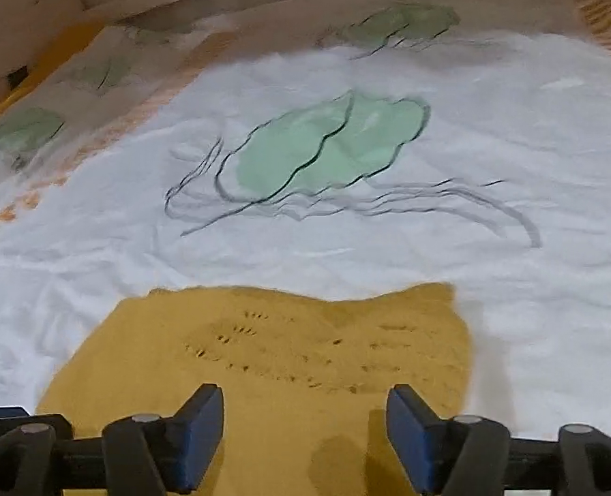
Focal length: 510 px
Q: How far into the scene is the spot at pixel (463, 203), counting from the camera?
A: 34.8cm
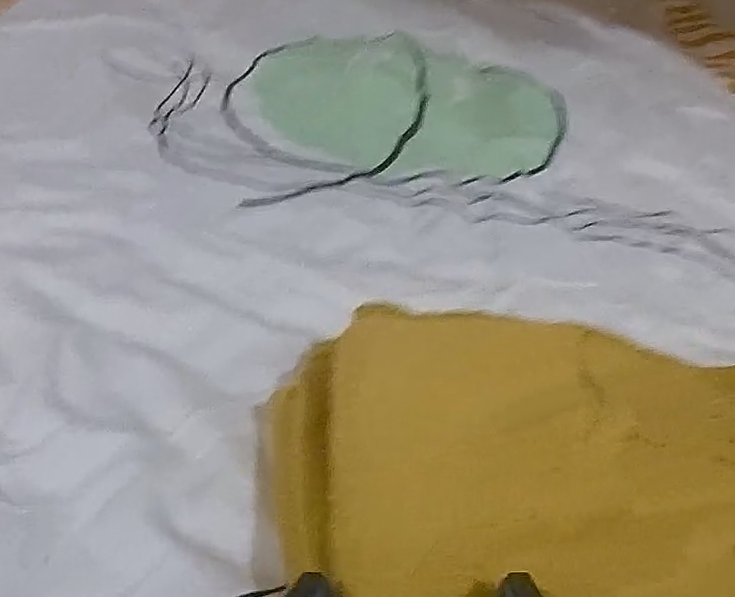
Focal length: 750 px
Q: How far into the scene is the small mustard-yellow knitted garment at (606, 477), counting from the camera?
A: 17.6cm
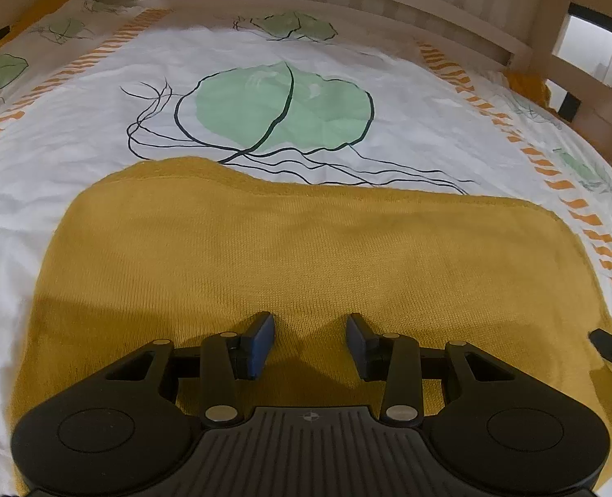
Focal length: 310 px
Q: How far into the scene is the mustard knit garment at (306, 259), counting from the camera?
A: 15.8cm
